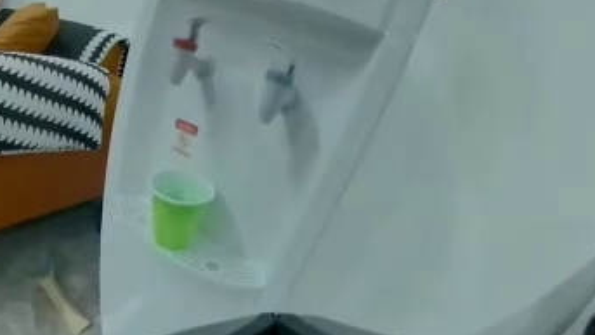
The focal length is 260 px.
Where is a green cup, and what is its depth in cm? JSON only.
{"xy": [181, 214], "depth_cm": 25.8}
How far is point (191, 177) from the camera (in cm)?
31.1
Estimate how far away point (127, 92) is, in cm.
28.7
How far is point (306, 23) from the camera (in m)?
0.229
